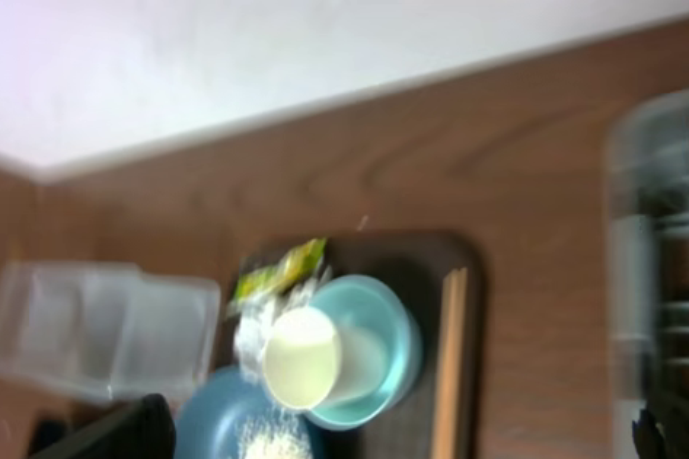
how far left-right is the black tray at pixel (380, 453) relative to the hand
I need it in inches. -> left: 0.6 inches
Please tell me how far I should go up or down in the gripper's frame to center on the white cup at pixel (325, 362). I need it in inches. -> down: 5.5 inches
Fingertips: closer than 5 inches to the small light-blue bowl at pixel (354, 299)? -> nope
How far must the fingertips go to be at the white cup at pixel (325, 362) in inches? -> about 10.3 inches
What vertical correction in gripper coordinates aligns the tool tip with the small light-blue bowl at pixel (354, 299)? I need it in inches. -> down: 4.9 inches
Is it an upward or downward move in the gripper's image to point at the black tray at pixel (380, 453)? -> down
